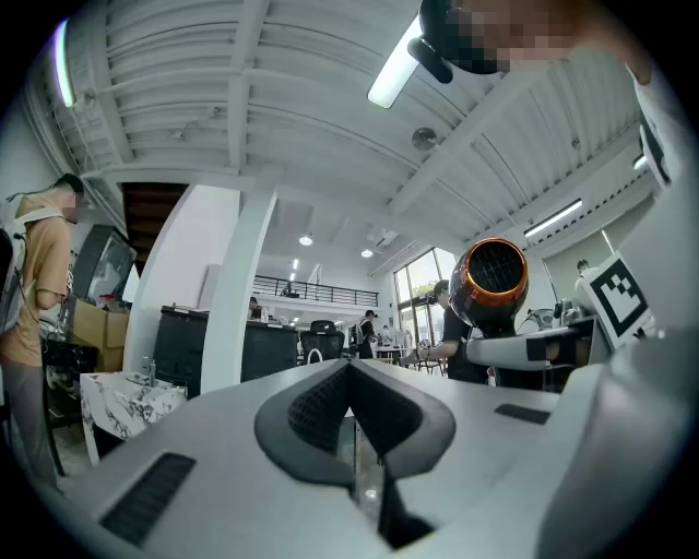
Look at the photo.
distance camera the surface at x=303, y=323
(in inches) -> 270.1in
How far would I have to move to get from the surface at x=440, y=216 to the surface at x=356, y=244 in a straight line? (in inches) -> 223.9in
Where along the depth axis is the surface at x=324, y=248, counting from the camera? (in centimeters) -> 799.9cm
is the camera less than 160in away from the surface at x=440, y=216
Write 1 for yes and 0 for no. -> 1
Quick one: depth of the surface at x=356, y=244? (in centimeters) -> 785.0cm
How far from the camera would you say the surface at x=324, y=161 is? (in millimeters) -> 1547mm
